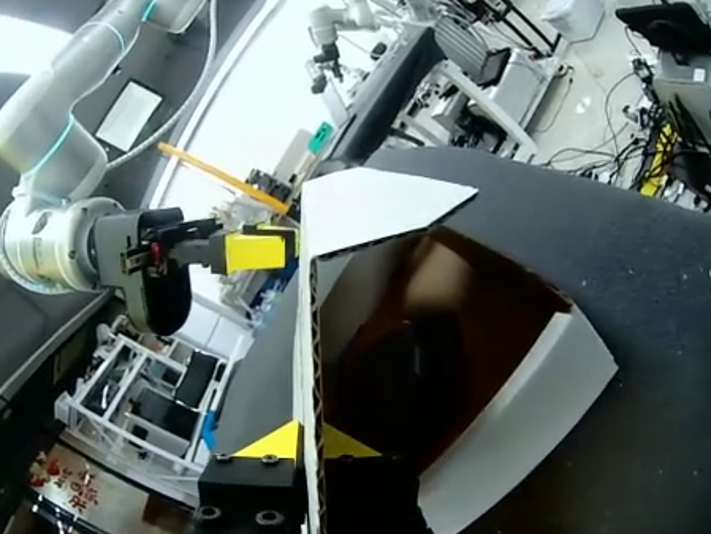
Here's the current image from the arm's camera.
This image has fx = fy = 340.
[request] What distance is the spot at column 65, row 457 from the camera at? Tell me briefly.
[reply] Approximately 1.88 meters.
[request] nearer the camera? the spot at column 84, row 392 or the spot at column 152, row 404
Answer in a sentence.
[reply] The spot at column 84, row 392 is the nearer one.
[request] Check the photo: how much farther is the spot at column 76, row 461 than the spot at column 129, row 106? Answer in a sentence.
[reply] It's 0.93 meters farther away.
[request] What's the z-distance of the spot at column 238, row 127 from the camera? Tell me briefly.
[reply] Roughly 4.31 meters from the viewpoint.
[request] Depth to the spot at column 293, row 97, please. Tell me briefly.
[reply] Somewhere near 4.28 meters.
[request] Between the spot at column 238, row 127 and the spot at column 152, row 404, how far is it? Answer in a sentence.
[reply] I get 3.78 meters.
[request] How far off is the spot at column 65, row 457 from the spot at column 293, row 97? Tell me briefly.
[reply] Straight line: 5.20 meters.
